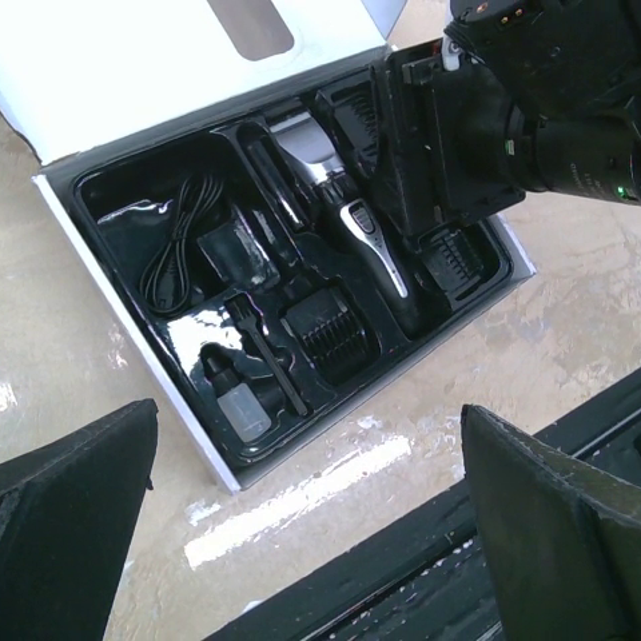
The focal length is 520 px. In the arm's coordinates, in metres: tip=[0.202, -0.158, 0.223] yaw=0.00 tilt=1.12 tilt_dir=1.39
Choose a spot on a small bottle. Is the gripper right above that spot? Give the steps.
Small bottle: at (239, 403)
Spot straight below the gripper: (221, 433)
Error right in the image ≈ 0.010 m
Error up in the image ≈ 0.016 m
Image right, in the arm's axes = (cos(yaw), sin(yaw)) = (cos(0.00), sin(0.00)) = (1.000, 0.000)
Image up, in the arm's axes = (-sin(yaw), cos(yaw)) = (0.000, 1.000)
Move = error right × image right + error up × image up = 0.010 × (1.000, 0.000) + 0.016 × (0.000, 1.000) = (0.010, 0.016) m
New position = tip + move = (0.202, -0.158) + (0.010, 0.016) = (0.212, -0.142) m
Distance to move = √(0.010² + 0.016²) = 0.019 m
Lined up (within 0.02 m)? 0.019 < 0.02, so yes
